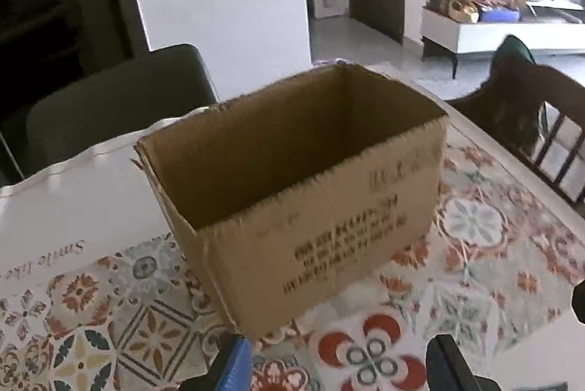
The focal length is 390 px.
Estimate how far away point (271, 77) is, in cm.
142.4
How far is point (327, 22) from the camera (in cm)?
313.4
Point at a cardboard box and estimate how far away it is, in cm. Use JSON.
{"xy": [296, 231], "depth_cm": 27.2}
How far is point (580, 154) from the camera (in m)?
1.68
